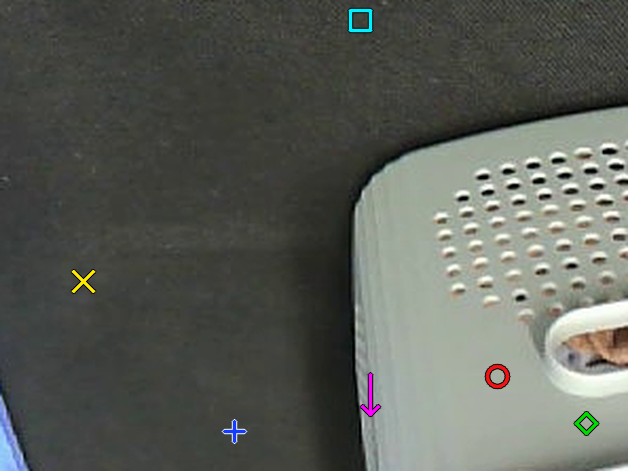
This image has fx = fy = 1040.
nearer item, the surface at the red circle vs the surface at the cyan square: the surface at the red circle
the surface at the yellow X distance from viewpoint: 50 centimeters
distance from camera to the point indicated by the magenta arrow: 39 centimeters
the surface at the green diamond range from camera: 32 centimeters
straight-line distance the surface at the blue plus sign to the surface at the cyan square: 26 centimeters
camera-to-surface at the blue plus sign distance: 58 centimeters
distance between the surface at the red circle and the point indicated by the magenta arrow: 7 centimeters
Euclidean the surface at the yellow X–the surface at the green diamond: 26 centimeters
